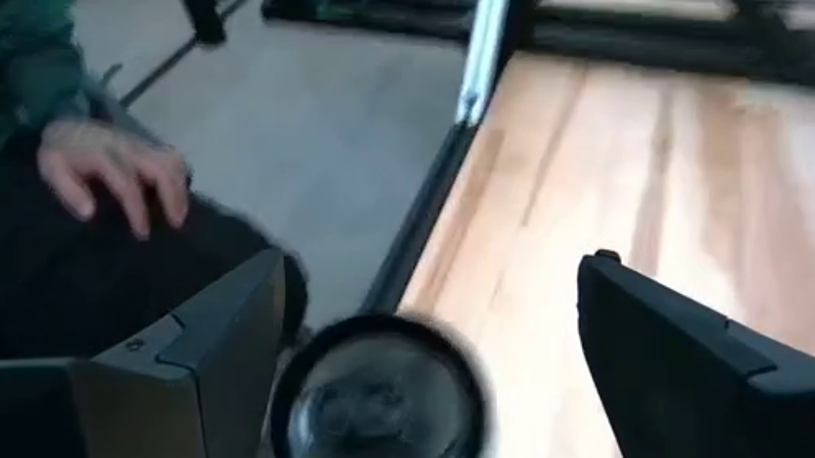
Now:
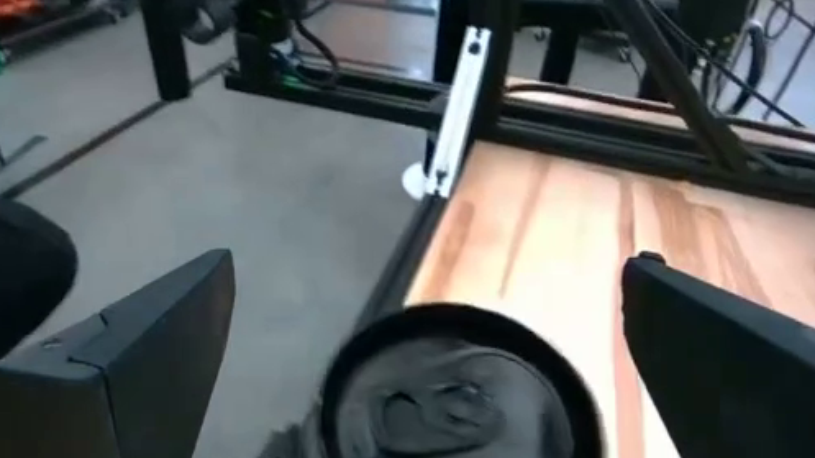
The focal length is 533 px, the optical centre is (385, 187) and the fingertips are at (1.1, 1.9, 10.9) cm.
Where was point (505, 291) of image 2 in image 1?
[529, 218]
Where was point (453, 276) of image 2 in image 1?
[479, 206]
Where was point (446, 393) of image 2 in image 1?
[370, 394]
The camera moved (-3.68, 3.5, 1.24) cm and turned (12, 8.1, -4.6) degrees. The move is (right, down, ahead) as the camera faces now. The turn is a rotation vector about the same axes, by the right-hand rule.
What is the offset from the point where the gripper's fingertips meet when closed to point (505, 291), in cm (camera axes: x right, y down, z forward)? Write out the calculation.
Match in image 1: (529, 218)
Lens distortion: small
Without the rotation = (529, 218) rotated by (-12, -8.1, 4.6) degrees = (447, 339)
Shift in x = 447 - 505 = -58 px
Pixels from centre = 447 - 385 = 62 px
Depth = (focal length * move right - pixels from centre * move ahead) / shift = (533 * (-3.68) - 62 * 1.24) / (-58) = (-1961.44 - 76.88) / (-58) = -2038.32 / (-58) = 35.1 cm
Right of the camera = (x - centre x) * depth / focal length = (505 - 385) * 35.1 / 533 = 7.9 cm
Down from the camera = (y - centre y) * depth / focal length = (291 - 187) * 35.1 / 533 = 6.8 cm
From the fingertips = (right, down, depth) - fingertips = (7.9, 6.8, 35.1) - (1.1, 1.9, 10.9) = (6.8, 4.9, 24.2) cm
Between the fingers? no
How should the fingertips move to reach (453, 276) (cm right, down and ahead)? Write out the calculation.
Match in image 1: (479, 206)
Lens distortion: small
Without the rotation = (479, 206) rotated by (-12, -8.1, 4.6) degrees = (398, 324)
Shift in x = 398 - 453 = -55 px
Pixels from centre = 398 - 385 = 13 px
Depth = (focal length * move right - pixels from centre * move ahead) / shift = (533 * (-3.68) - 13 * 1.24) / (-55) = (-1961.44 - 16.12) / (-55) = -1977.56 / (-55) = 36.0 cm
Right of the camera = (x - centre x) * depth / focal length = (453 - 385) * 36.0 / 533 = 4.6 cm
Down from the camera = (y - centre y) * depth / focal length = (276 - 187) * 36.0 / 533 = 6.0 cm
From the fingertips = (right, down, depth) - fingertips = (4.6, 6.0, 36.0) - (1.1, 1.9, 10.9) = (3.5, 4.1, 25.1) cm
Between the fingers? no
